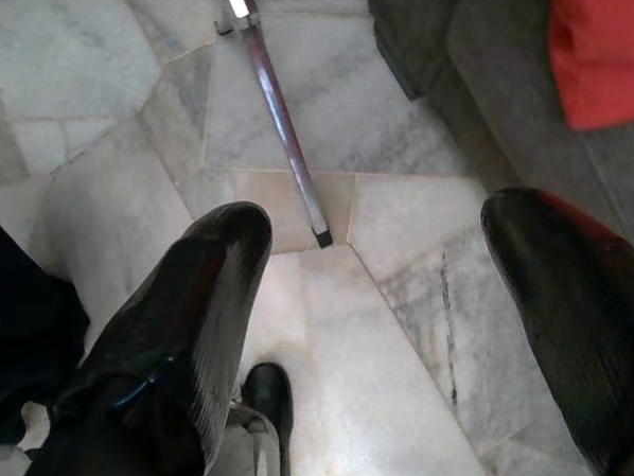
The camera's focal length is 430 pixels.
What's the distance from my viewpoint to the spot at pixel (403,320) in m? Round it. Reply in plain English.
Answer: Somewhere near 0.66 m.
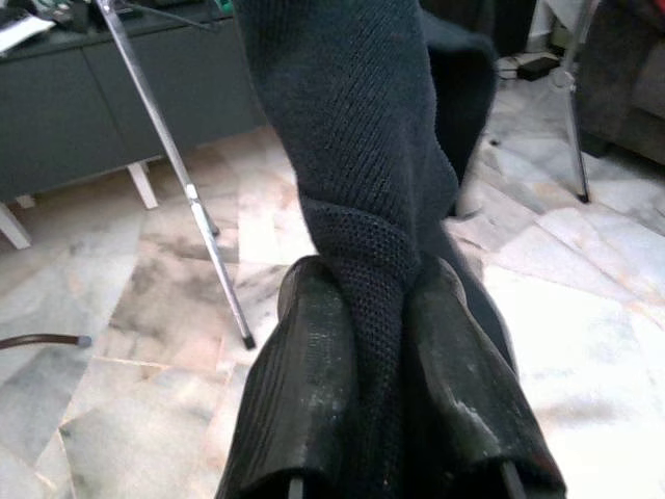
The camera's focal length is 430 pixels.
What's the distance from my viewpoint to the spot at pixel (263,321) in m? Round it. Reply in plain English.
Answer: Somewhere near 1.00 m.
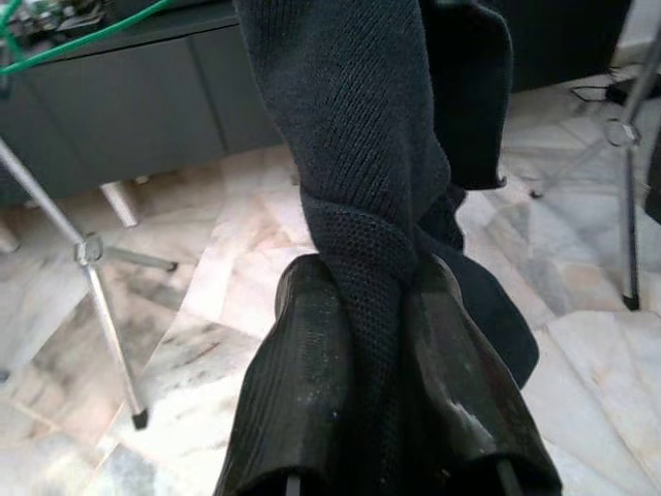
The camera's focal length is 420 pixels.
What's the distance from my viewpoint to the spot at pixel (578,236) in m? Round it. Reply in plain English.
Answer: Somewhere near 1.03 m.
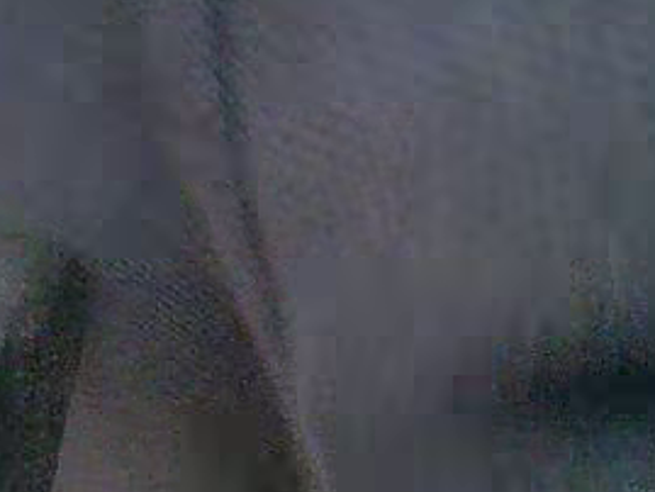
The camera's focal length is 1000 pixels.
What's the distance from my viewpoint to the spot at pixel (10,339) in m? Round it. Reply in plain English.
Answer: Somewhere near 0.07 m.
